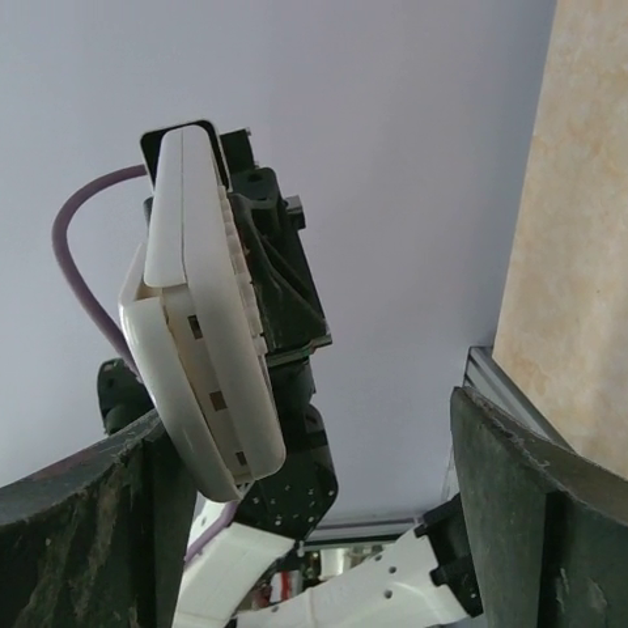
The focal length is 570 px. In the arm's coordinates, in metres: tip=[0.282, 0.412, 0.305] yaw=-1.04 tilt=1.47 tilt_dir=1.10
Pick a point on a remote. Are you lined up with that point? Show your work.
Remote: pixel (200, 340)
Going straight down, the gripper lands: right of the image
Error right in the image ~ 0.048 m (measured in the arm's xy plane; from this camera angle, the point appears left of the landing spot)
Error up in the image ~ 0.010 m
Image right, in the arm's axes = (cos(yaw), sin(yaw)) = (cos(-1.04), sin(-1.04)) = (0.506, -0.862)
Image up, in the arm's axes = (-sin(yaw), cos(yaw)) = (0.862, 0.506)
Move = error right * image right + error up * image up = 0.048 * (0.506, -0.862) + 0.010 * (0.862, 0.506) = (0.033, -0.036) m
Target = tip + move = (0.282, 0.412) + (0.033, -0.036) = (0.315, 0.376) m
Distance to move = sqrt(0.033**2 + (-0.036)**2) = 0.049 m
Lined up (within 0.02 m)? 0.049 >= 0.02, so no
